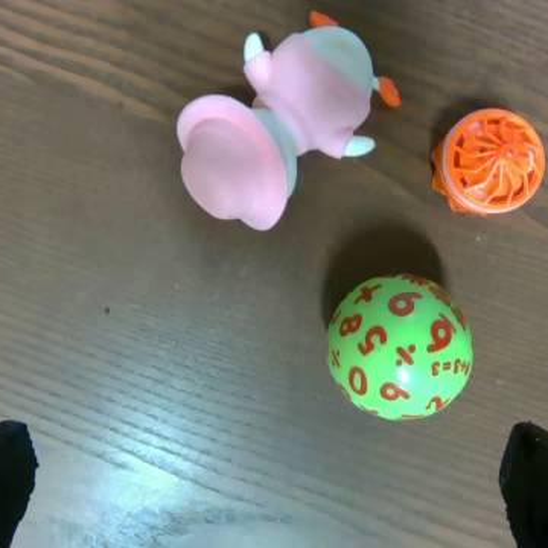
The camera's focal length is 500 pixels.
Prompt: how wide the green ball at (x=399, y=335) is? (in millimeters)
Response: Somewhere near 60 millimeters.

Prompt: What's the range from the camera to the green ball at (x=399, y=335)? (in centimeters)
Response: It's 20.2 centimeters away.

